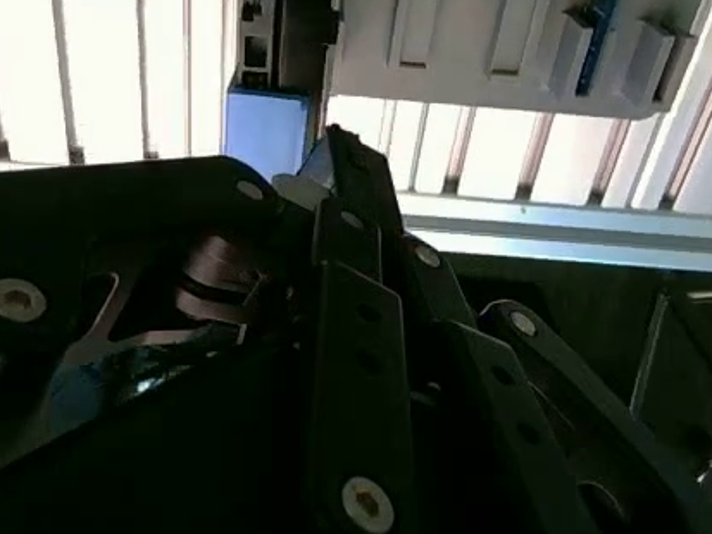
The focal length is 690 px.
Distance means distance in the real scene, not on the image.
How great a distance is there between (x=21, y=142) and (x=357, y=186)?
0.264 m

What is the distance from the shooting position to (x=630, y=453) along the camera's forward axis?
0.107 metres

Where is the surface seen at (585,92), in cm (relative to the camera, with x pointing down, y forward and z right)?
(-7.6, 30.1, 9.9)

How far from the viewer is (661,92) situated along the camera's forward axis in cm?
31.0

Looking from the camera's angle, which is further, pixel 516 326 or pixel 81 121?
pixel 81 121

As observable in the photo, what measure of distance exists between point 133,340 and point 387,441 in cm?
4.8

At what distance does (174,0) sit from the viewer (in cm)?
29.9

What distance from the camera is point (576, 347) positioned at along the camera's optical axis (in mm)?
1528

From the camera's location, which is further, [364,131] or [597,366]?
[597,366]

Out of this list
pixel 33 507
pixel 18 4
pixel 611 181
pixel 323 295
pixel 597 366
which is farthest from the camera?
pixel 597 366

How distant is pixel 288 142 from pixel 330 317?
3.63 inches

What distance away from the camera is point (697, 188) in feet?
1.222

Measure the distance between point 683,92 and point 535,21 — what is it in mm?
93

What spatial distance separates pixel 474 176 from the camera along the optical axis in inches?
14.24

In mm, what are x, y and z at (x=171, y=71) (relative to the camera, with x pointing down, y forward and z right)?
(-95, 319, -89)

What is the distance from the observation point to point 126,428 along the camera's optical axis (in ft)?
0.230

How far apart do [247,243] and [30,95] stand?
270 millimetres

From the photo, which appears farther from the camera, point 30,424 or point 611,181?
point 611,181

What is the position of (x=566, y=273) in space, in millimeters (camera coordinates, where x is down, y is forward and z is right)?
(10, 1418, 420)

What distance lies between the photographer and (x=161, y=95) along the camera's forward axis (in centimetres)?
32.7

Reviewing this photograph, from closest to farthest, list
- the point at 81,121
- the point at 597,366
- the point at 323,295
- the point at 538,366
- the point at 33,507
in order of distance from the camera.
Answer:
the point at 33,507 < the point at 323,295 < the point at 538,366 < the point at 81,121 < the point at 597,366

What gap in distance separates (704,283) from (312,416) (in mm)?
1336

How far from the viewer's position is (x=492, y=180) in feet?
1.192
